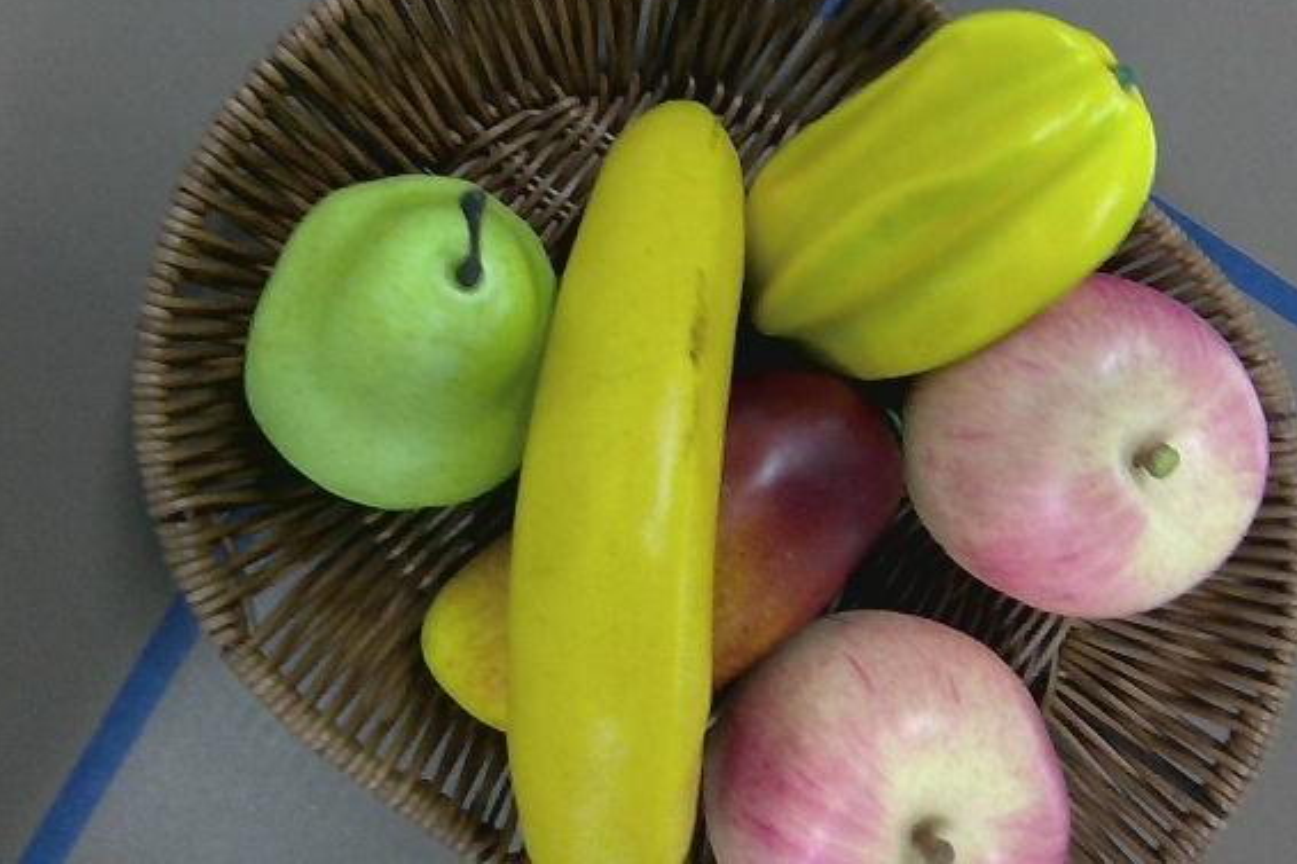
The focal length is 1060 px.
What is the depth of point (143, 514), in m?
0.264
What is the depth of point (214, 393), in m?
0.240
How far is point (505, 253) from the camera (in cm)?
20.9
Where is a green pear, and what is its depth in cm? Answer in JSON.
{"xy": [390, 338], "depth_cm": 20.1}
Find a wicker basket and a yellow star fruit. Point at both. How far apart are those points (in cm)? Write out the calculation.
Wicker basket: at (321, 65), depth ≈ 24.2 cm
Yellow star fruit: at (952, 186), depth ≈ 20.8 cm
Gap in the image plane ≈ 13.8 cm
Depth gap = 24.2 - 20.8 = 3.4 cm
Distance = √(gap in the image plane² + depth gap²) = √(13.8² + 3.4²) = 14.2 cm
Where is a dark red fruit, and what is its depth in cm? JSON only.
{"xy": [803, 487], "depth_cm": 22.8}
